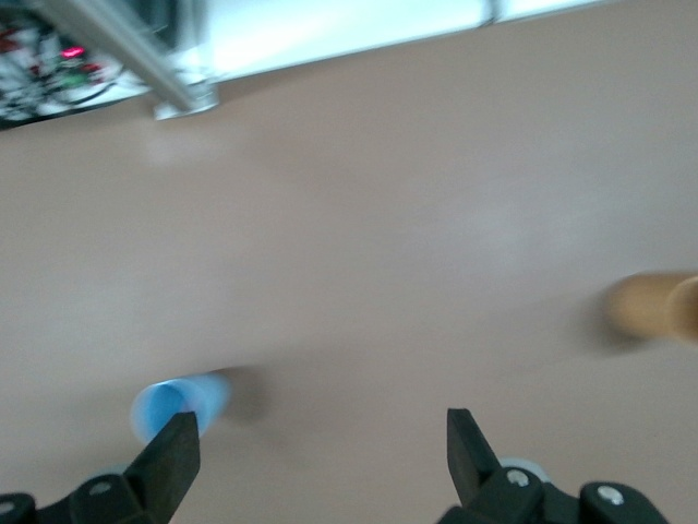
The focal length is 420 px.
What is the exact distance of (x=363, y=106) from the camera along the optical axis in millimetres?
588

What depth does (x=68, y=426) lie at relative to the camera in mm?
594

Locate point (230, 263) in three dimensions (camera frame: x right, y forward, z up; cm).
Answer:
(-17.0, 59.2, 0.0)

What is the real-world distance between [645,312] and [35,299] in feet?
2.64

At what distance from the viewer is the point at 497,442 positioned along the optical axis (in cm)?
55.7

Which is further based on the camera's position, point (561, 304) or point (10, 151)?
point (10, 151)

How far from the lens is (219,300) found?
23.24 inches

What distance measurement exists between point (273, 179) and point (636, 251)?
0.50m

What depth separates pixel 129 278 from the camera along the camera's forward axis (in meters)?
0.60

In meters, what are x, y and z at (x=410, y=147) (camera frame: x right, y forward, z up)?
(0.081, 0.581, 0.159)

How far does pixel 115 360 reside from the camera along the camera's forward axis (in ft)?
1.95

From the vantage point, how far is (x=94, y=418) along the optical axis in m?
0.59

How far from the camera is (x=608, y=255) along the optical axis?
0.55 m

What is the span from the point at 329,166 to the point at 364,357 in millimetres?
268

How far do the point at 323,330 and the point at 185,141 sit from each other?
335mm

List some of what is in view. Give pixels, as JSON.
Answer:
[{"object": "blue cup", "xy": [175, 407]}]

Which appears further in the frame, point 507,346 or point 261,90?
point 261,90
